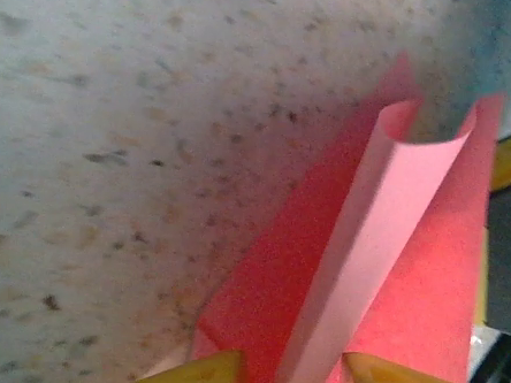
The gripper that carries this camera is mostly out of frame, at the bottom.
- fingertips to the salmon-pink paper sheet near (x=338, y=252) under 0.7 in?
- no
